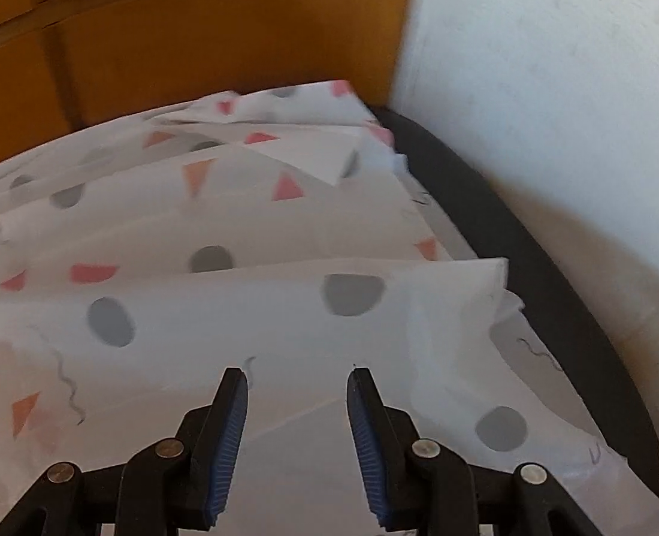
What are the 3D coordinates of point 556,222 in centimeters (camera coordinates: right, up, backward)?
(22.7, 4.7, -31.5)

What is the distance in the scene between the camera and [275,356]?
7.61 inches

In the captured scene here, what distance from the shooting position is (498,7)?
10.89 inches

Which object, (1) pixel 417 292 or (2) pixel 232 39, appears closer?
(1) pixel 417 292

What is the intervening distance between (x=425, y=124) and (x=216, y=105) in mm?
269

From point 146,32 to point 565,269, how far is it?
1.532 ft

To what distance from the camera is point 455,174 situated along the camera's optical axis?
361 mm

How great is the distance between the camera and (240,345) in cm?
19.1

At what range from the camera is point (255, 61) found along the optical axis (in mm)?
348

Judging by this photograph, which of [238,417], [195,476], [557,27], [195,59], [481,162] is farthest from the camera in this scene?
[481,162]

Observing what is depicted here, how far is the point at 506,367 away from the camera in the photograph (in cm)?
22.9

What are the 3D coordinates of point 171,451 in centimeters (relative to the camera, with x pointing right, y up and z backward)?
(-3.5, -4.1, -7.0)

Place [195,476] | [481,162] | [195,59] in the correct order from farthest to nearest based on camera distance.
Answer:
[481,162], [195,59], [195,476]

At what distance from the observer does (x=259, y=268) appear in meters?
0.194

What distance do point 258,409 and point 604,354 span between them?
287 millimetres

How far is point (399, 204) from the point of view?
0.308 meters

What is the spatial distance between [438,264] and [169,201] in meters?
0.198

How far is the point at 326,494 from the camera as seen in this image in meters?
0.167

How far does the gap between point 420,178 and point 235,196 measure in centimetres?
17.7

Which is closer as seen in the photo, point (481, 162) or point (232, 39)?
point (232, 39)

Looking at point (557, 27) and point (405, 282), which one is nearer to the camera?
point (405, 282)

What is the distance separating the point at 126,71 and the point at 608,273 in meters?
0.497

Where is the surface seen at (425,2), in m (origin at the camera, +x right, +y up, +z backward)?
(0.126, 0.324, -0.355)
